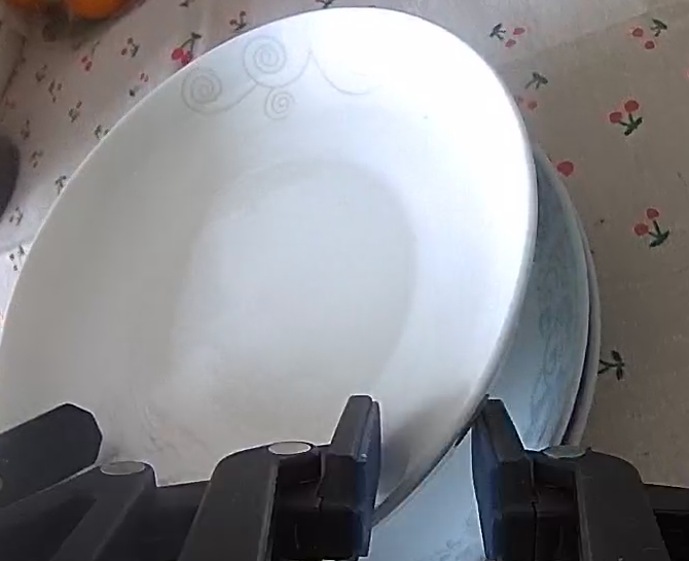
how much further is the spot at 475,44 than the spot at 135,542 from the cam
Use centimetres.
=> 18.7
What's the range from the camera to the spot at 31,197? Use centimetres.
=> 37.8
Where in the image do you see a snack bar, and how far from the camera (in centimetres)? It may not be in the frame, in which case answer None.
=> None
